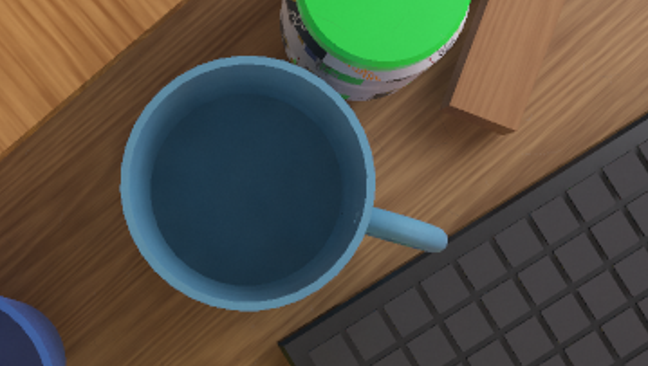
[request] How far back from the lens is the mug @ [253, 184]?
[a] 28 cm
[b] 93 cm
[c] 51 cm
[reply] c
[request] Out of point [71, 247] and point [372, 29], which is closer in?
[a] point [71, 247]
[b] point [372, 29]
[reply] b
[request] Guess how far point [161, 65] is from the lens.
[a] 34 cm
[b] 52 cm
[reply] b
